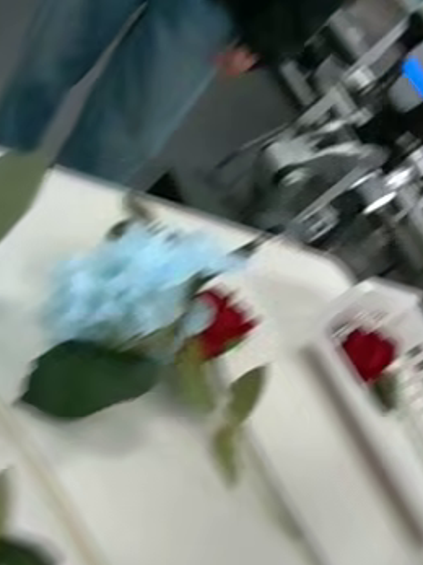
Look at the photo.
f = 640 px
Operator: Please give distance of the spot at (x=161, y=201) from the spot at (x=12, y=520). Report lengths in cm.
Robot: 225.9 centimetres
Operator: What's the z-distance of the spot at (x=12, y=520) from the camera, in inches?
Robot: 14.2 inches
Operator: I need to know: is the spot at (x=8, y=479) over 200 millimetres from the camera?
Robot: yes
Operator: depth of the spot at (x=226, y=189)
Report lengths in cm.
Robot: 311.0 centimetres
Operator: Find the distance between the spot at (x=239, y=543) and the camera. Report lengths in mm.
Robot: 496 millimetres
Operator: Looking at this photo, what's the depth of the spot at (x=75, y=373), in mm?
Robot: 448 millimetres
